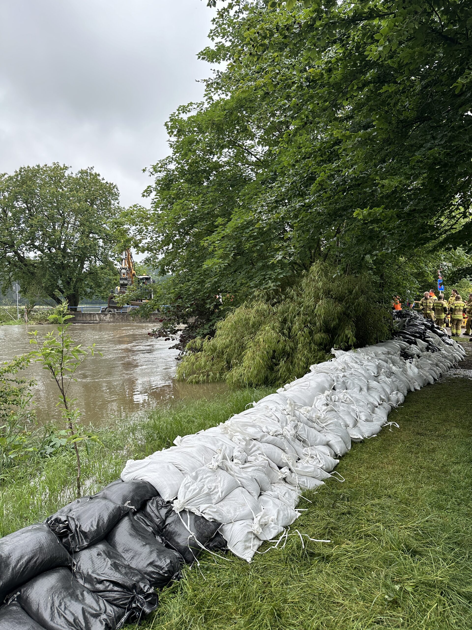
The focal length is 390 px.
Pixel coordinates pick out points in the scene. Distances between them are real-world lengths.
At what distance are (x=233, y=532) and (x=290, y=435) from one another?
1043mm

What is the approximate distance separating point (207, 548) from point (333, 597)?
0.65 m

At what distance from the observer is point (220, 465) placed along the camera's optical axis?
241 cm

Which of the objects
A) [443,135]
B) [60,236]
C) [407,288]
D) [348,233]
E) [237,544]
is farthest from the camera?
[60,236]

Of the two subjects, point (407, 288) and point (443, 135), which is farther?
point (407, 288)

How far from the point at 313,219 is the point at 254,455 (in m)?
3.77

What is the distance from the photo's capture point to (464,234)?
5277 mm

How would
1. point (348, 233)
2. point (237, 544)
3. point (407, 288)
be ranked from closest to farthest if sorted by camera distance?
point (237, 544), point (348, 233), point (407, 288)

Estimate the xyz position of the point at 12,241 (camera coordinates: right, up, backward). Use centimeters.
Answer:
(-1677, 550, -2922)

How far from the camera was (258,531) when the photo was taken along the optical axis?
7.00 feet

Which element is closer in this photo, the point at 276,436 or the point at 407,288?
the point at 276,436

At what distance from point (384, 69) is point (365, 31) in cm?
59

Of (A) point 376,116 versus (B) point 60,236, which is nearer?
(A) point 376,116

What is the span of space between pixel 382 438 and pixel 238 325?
11.1 ft

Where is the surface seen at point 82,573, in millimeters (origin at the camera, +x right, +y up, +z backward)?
(-656, -1103, -1666)

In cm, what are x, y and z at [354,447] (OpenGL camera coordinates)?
(111, -124, -367)

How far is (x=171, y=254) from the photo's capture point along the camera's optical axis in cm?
1008

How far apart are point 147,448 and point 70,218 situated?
30629 mm

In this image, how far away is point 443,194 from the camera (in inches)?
187

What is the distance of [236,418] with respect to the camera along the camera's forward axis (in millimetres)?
3123

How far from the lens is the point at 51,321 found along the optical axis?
2770 mm

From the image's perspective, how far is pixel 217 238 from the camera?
24.8 feet

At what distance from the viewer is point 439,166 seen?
14.5 ft
